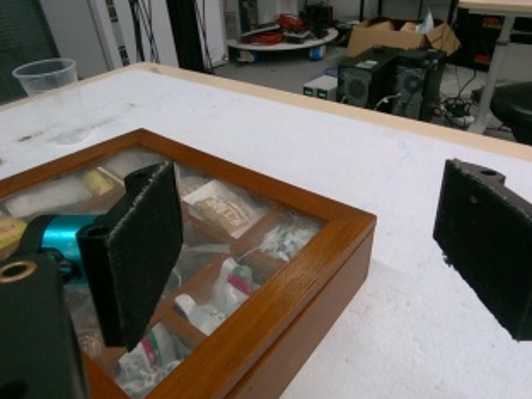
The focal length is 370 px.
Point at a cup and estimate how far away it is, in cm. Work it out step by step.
Location: (46, 75)
Opposite edges: (41, 60), (59, 141)
Apparent size = √((59 - 41)² + (141 - 60)²) = 83 px
Physical size ≈ 10.6 cm
Depth = focal length · physical size / apparent size = 370 · 10.6 / 83 = 47.3 cm
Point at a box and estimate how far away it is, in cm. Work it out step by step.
Location: (379, 31)
Opposite edges: (352, 36), (454, 36)
Apparent size = 454 - 352 = 102 px
Physical size ≈ 65.4 cm
Depth = focal length · physical size / apparent size = 370 · 65.4 / 102 = 237.2 cm
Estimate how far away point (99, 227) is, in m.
0.075
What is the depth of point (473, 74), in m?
2.429
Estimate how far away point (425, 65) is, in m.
1.631
